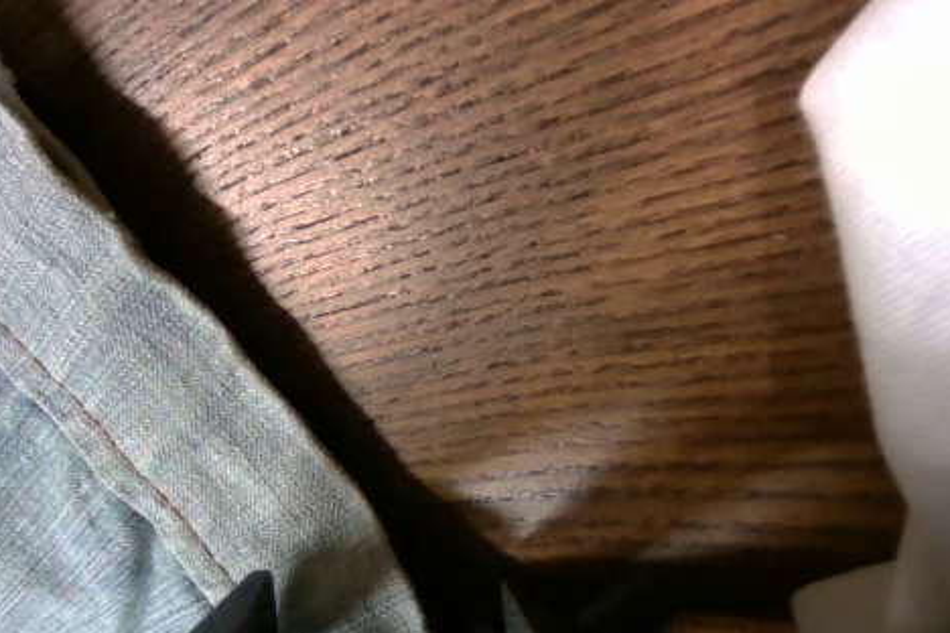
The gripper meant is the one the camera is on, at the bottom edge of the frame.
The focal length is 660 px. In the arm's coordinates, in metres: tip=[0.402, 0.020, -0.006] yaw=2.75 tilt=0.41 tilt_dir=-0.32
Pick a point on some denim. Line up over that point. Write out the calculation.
Denim: pixel (41, 465)
Spot straight below the gripper: (405, 600)
Error right in the picture ≈ -0.069 m
Error up in the picture ≈ 0.005 m
Picture right, in the arm's axes = (cos(yaw), sin(yaw)) = (cos(2.75), sin(2.75)) = (-0.924, 0.382)
Picture up, in the arm's axes = (-sin(yaw), cos(yaw)) = (-0.382, -0.924)
Move = error right · picture right + error up · picture up = -0.069 · (-0.924, 0.382) + 0.005 · (-0.382, -0.924) = (0.062, -0.031) m
Target = tip + move = (0.402, 0.020) + (0.062, -0.031) = (0.464, -0.011) m
Distance to move = √(0.062² + (-0.031)²) = 0.069 m
Lined up already (within 0.02 m)? 0.069 ≥ 0.02, so no
